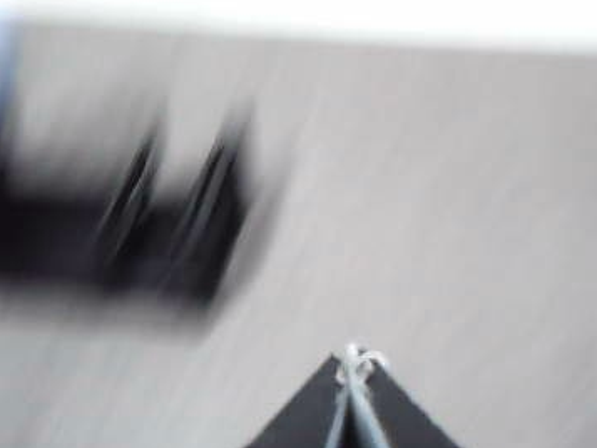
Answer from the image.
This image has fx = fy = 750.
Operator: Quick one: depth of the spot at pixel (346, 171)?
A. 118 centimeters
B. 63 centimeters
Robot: B.
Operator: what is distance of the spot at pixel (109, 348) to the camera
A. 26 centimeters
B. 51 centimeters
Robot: B.
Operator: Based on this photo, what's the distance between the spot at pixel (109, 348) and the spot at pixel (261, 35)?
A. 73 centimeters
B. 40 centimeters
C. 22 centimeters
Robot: B.
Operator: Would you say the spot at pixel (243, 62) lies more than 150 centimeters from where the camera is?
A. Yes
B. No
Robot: B.
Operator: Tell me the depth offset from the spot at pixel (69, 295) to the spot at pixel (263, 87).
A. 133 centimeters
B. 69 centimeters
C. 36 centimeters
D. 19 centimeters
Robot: D.
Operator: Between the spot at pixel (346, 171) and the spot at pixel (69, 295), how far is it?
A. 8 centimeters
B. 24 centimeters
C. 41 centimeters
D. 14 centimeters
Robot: B.
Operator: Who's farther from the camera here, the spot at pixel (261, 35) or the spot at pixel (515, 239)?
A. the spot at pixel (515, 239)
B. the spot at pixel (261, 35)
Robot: B.
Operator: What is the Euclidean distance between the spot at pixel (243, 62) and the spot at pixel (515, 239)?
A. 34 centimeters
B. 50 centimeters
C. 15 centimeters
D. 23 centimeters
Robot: A.
